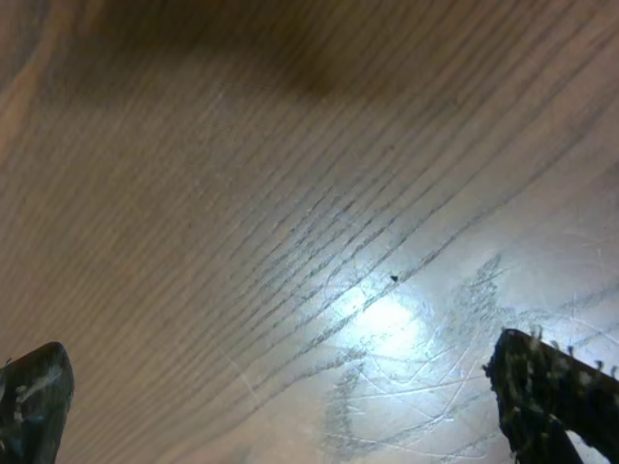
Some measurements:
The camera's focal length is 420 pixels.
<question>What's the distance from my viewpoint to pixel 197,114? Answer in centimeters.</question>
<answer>16.5 cm</answer>
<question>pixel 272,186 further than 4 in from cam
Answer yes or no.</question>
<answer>Yes</answer>
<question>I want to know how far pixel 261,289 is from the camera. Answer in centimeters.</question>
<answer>18.7 cm</answer>
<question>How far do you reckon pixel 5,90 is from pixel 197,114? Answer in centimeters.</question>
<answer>8.5 cm</answer>
